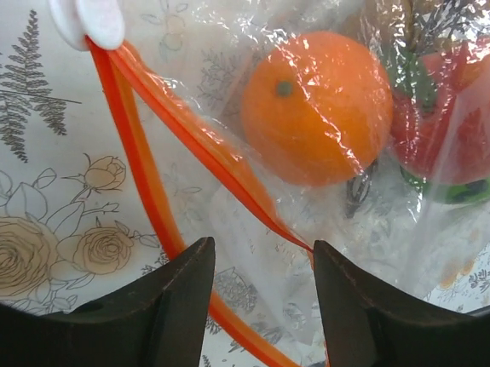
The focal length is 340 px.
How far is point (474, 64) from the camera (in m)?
0.145
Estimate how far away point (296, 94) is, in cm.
14.2
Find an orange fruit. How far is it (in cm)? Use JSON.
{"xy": [317, 108], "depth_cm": 14.2}
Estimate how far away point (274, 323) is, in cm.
24.9
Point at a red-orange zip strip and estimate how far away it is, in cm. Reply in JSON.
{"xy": [118, 91], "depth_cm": 9.4}
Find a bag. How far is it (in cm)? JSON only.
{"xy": [370, 127], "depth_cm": 15.1}
